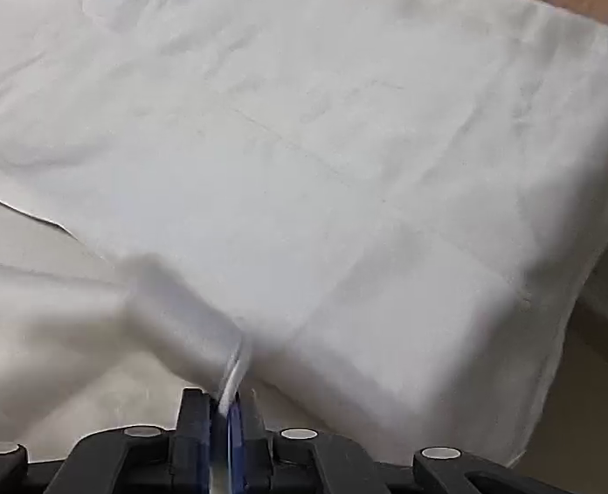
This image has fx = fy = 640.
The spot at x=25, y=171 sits eleven inches from the camera.
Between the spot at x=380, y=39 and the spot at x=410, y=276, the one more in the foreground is the spot at x=410, y=276.
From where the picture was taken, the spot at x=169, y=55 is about thirteen inches away.
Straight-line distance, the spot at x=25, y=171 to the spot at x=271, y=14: six inches.
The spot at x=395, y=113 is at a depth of eleven inches.
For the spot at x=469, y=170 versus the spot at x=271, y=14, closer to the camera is the spot at x=469, y=170.
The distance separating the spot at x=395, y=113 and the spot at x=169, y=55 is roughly five inches.
